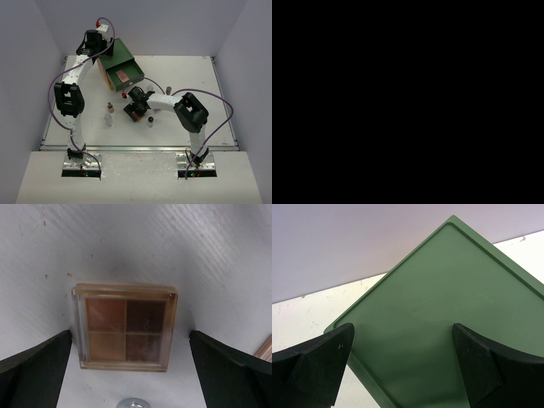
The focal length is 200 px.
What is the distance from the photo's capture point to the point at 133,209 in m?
0.11

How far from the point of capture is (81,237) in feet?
0.38

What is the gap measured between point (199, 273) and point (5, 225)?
4.63 inches

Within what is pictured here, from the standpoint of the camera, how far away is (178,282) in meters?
0.13

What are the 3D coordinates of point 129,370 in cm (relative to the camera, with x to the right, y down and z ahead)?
(-0.6, 5.1, 15.9)

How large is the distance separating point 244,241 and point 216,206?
1.06 inches

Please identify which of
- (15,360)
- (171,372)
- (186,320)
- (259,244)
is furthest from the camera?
(171,372)

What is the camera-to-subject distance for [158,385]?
169 mm

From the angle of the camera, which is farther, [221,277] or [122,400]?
[122,400]

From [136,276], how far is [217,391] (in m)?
0.08

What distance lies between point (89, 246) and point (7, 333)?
92mm

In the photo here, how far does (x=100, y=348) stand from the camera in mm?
149

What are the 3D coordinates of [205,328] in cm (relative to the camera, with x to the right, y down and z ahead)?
(4.9, 1.6, 14.3)

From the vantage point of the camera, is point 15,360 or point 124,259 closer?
point 15,360

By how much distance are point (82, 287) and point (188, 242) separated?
71 millimetres

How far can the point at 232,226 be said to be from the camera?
0.11 m

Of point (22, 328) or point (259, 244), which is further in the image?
point (22, 328)

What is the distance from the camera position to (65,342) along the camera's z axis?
0.436 ft

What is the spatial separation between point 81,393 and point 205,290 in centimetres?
13.4

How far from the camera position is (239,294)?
13.1 centimetres

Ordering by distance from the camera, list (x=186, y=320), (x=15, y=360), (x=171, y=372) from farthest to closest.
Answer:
(x=171, y=372)
(x=186, y=320)
(x=15, y=360)

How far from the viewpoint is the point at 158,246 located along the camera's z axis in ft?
0.38

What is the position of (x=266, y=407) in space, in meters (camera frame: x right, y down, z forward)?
(0.043, 0.033, 0.066)
